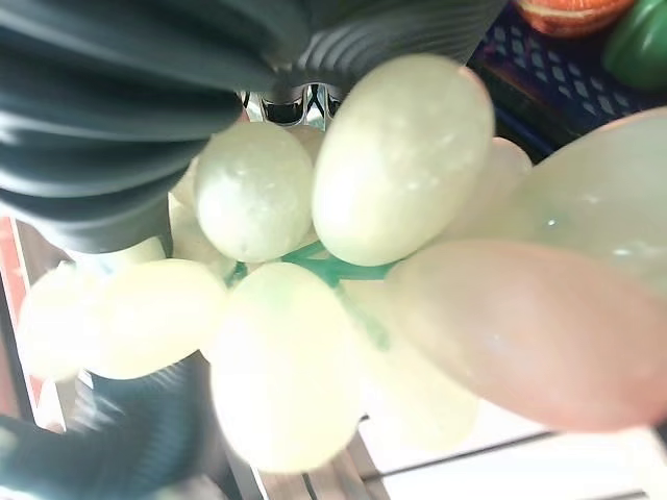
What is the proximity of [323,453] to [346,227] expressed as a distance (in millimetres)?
51

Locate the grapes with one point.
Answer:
(397, 167)

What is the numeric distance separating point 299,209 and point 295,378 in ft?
0.11

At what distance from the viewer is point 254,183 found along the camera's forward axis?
65mm

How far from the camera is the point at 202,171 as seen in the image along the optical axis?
0.07 m

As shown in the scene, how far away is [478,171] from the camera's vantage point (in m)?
0.06

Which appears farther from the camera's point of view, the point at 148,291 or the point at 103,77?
the point at 148,291

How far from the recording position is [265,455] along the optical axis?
0.214 ft

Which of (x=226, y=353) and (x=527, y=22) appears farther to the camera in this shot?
(x=527, y=22)

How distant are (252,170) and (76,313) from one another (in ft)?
0.16

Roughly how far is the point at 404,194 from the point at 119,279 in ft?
0.20

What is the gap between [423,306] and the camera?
6.4 cm

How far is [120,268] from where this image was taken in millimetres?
70

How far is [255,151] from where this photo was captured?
2.58 inches

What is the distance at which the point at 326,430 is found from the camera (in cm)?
7.0

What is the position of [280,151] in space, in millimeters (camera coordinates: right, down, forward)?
(-8, -23, 67)

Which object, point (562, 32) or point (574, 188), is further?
point (562, 32)

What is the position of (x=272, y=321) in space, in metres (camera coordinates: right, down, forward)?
(-0.010, 0.012, 0.068)
